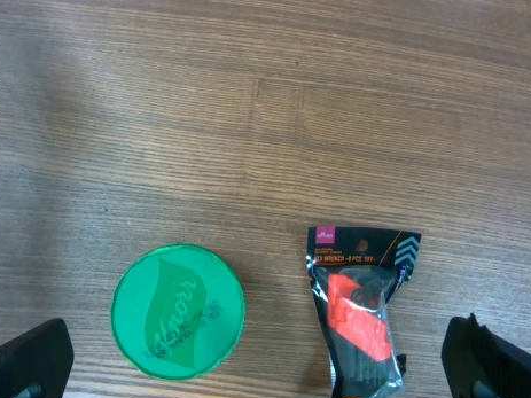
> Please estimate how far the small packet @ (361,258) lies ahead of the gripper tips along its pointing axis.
approximately 15.8 cm
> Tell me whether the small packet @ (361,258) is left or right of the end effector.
right
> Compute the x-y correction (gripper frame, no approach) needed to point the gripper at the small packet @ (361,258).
7.6 cm to the right, then 8.1 cm down
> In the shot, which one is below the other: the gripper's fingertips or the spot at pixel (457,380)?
the spot at pixel (457,380)
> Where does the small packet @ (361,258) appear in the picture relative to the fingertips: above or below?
above
